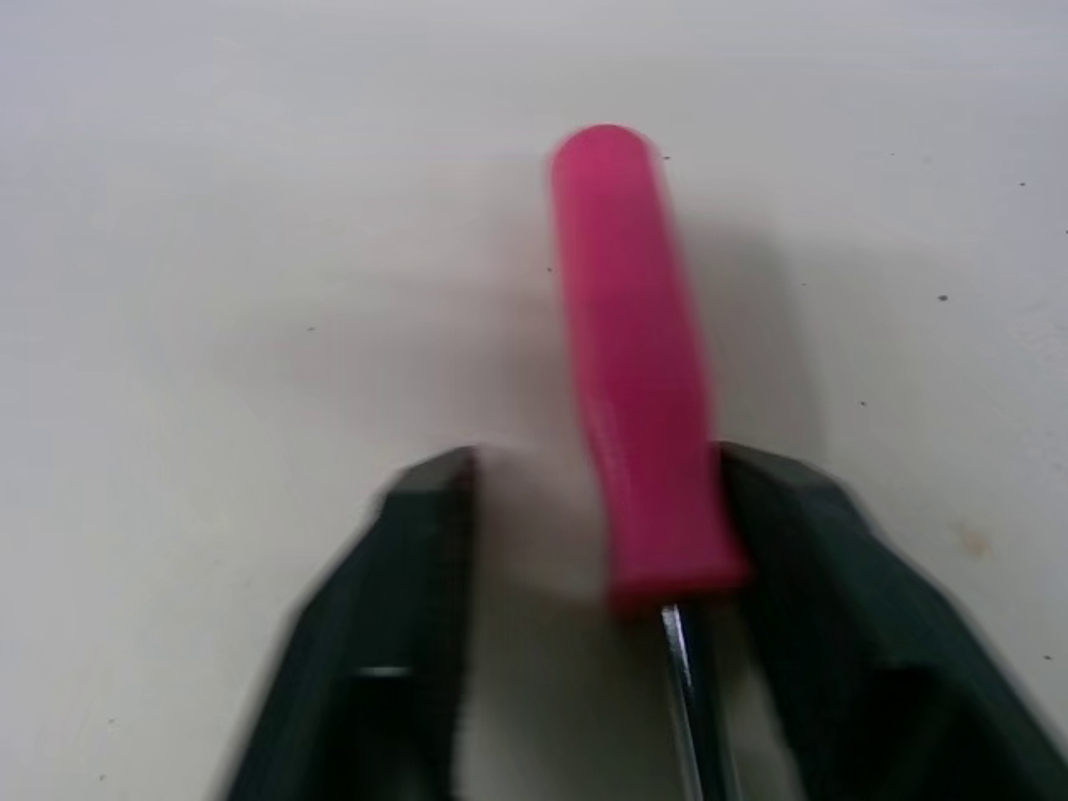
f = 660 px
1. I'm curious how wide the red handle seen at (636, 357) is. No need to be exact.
2 cm
